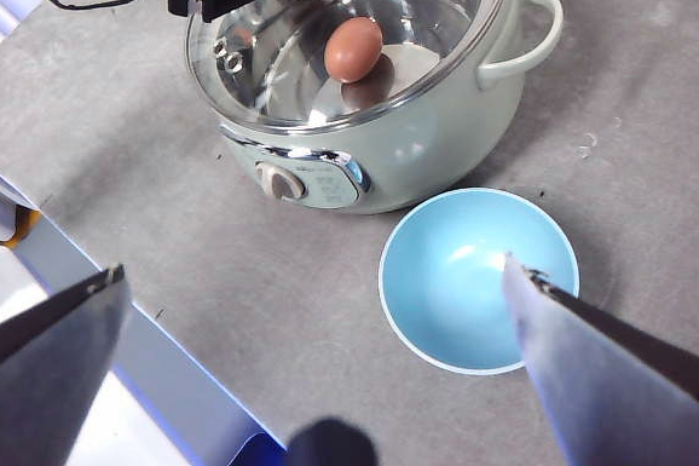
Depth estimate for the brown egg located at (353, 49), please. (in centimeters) 42.6
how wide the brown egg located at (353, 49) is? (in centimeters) 5.4
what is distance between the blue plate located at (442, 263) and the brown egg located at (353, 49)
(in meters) 0.177
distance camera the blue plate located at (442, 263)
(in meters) 0.393
